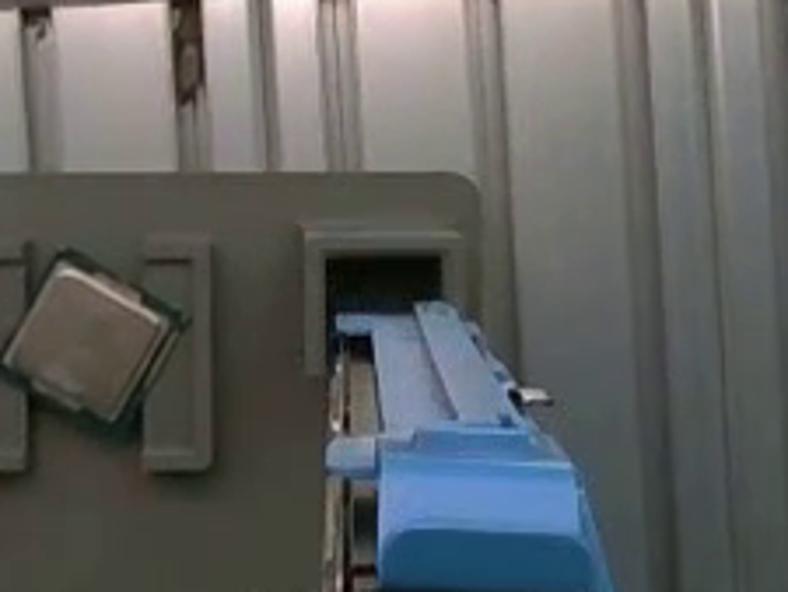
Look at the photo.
The true width of the processor chip at x=89, y=341 is four centimetres.
The camera sees the processor chip at x=89, y=341 at a depth of thirty-five centimetres.
